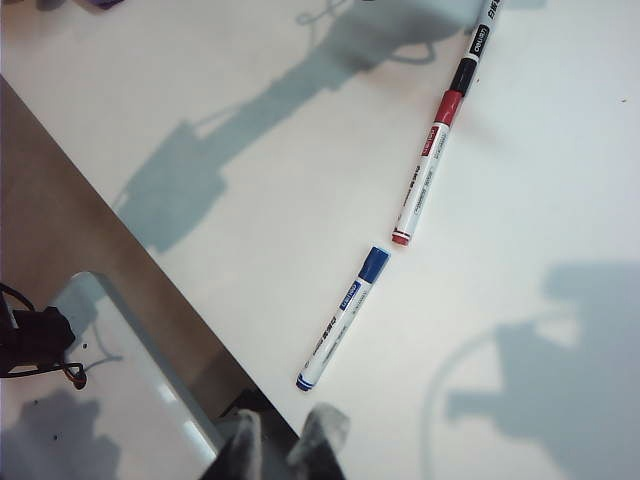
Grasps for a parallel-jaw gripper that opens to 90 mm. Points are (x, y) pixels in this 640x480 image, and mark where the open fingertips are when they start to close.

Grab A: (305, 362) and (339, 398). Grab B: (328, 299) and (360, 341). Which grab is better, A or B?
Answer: B

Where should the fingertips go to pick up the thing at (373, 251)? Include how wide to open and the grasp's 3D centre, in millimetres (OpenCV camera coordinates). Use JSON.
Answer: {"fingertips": [[327, 309], [360, 331]], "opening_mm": 37, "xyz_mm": [16, 75, 416]}

